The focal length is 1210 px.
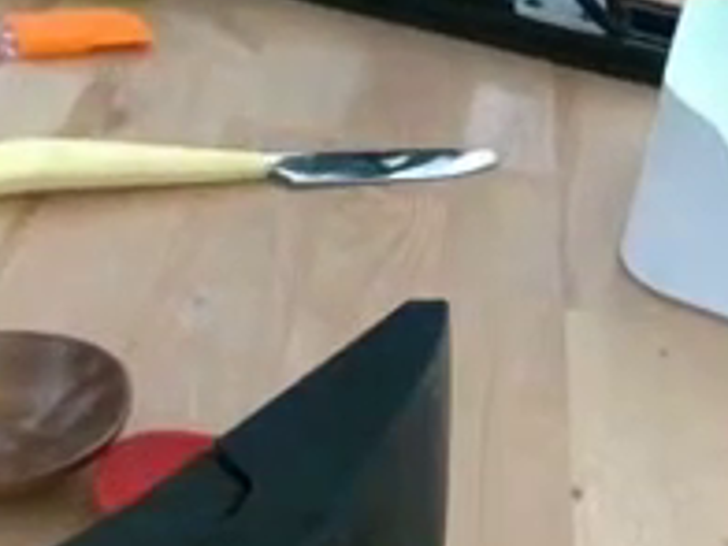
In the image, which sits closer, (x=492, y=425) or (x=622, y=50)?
(x=492, y=425)

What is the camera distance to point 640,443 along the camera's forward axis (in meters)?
0.390

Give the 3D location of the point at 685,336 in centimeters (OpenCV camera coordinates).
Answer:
(12.0, 2.3, 44.2)

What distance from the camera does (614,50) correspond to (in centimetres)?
60.2

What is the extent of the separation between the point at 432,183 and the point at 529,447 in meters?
0.146

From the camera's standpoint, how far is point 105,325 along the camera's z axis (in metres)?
0.388

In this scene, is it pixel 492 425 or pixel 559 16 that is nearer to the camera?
pixel 492 425

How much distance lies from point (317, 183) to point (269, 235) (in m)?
0.042

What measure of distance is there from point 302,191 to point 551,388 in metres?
0.129

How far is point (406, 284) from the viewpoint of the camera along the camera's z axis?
0.435 meters

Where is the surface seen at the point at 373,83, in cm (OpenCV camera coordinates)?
(0.6, -8.8, 55.2)

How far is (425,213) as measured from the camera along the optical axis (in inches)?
18.69

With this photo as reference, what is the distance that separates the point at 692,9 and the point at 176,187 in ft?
0.711

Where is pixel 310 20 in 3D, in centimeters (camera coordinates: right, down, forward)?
(-2.5, -12.5, 59.3)

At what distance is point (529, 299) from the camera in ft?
1.450

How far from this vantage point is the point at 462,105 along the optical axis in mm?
553

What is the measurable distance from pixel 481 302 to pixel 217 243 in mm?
95

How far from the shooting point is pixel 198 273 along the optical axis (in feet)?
1.374

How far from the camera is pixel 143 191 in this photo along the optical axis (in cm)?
45.1

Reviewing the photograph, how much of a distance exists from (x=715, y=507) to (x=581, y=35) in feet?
0.987
